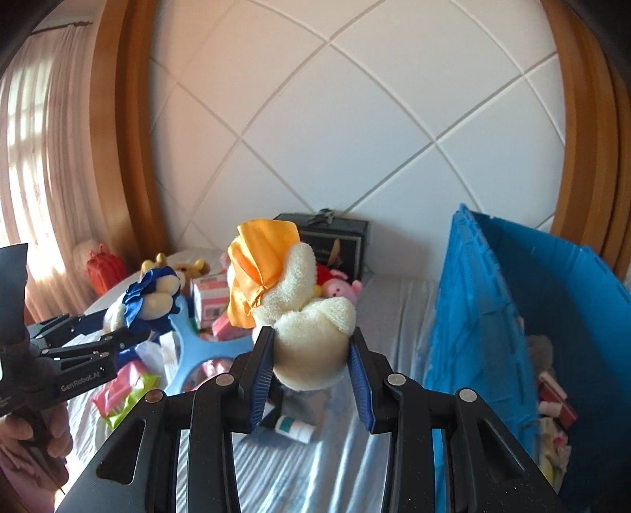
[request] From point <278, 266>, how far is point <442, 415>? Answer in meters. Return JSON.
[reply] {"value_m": 0.104}
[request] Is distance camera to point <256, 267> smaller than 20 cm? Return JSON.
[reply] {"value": true}
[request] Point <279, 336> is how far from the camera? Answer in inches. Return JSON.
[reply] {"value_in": 4.2}
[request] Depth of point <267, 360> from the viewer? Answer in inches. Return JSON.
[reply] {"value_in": 3.8}
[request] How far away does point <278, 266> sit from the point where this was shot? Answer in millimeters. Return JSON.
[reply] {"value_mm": 129}
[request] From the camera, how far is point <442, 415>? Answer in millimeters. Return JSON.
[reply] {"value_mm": 61}
